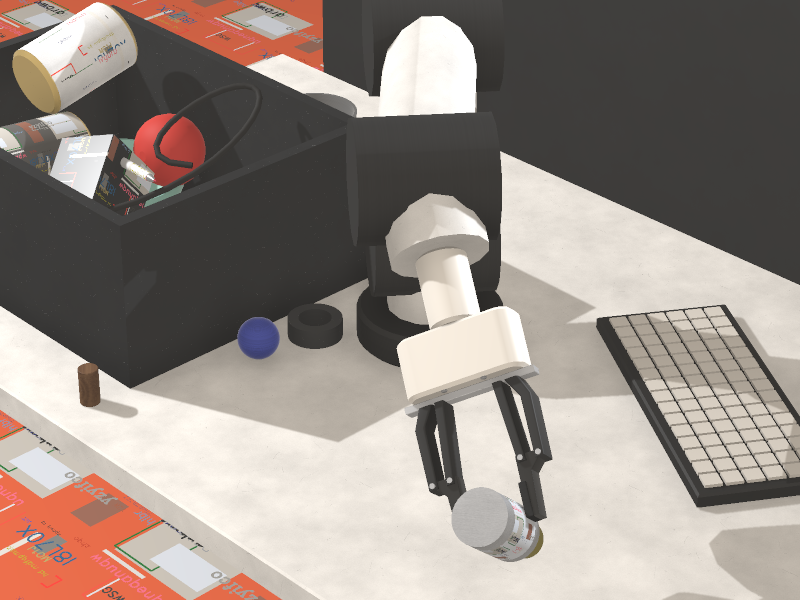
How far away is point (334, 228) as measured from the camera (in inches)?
84.88

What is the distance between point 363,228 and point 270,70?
35.67 inches

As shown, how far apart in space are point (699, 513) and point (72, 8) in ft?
9.63

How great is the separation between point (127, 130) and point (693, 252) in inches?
24.87

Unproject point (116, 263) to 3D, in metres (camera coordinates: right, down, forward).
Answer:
(-0.253, -0.033, 1.980)

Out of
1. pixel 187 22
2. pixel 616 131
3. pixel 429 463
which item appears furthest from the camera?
pixel 187 22

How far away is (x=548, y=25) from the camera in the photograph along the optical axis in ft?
8.04

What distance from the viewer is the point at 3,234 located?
2.11 meters

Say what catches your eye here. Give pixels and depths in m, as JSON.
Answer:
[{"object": "cylinder", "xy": [89, 385], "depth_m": 2.001}]

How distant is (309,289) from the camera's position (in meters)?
2.16

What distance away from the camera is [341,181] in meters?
2.14

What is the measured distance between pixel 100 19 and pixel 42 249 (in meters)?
0.30

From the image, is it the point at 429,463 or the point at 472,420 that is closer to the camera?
the point at 429,463

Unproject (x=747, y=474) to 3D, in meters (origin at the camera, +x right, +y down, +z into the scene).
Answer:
(0.297, 0.149, 1.899)

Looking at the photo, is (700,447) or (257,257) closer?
(700,447)

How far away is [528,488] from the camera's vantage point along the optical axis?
1.70 metres

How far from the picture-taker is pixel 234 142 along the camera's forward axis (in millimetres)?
2149

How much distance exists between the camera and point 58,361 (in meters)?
2.08
